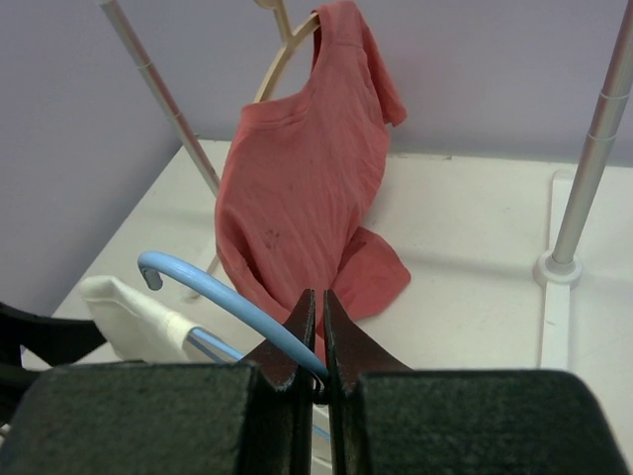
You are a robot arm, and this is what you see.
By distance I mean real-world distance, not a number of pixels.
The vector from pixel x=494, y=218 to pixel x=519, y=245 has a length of 6 cm.
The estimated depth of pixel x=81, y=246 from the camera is 84 cm.
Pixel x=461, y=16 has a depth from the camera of 57 cm.
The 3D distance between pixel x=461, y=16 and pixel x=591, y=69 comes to 21 cm.
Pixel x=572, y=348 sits 49 cm from the camera.
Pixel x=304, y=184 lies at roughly 46 cm from the camera.
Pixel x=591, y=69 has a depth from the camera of 57 cm.
